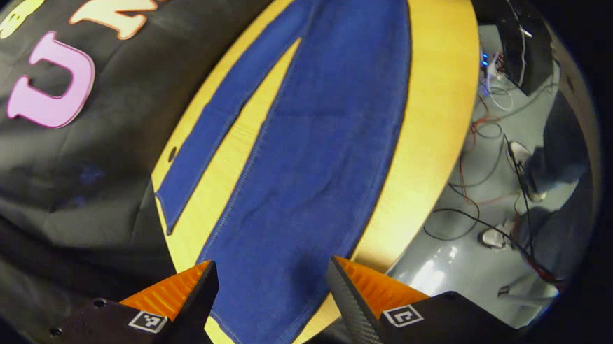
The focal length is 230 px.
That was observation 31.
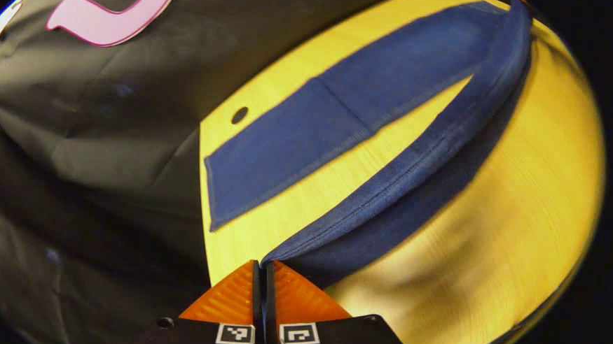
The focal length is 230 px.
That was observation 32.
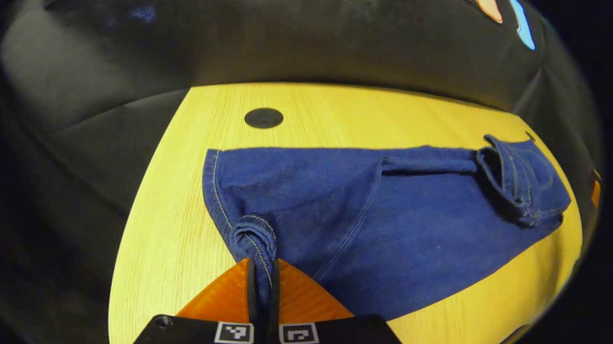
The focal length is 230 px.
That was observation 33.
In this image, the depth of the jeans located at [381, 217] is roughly 19.4 cm.
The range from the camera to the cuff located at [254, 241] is 15.0 cm.
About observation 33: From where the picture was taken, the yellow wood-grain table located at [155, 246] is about 15.7 cm away.
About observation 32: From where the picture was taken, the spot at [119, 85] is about 38.2 cm away.
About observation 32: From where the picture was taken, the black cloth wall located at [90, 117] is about 38.4 cm away.
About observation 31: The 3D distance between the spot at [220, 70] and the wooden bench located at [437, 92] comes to 64.8 cm.
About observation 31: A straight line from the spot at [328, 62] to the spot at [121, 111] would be 63.5 cm long.
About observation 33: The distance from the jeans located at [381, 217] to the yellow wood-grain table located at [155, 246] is 20.7 cm.
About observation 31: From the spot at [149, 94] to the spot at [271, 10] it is 57.3 cm.
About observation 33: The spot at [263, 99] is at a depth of 35.6 cm.
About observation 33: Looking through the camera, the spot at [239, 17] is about 25.9 cm away.
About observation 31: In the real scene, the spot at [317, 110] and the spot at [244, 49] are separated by 50.4 cm, point to point.
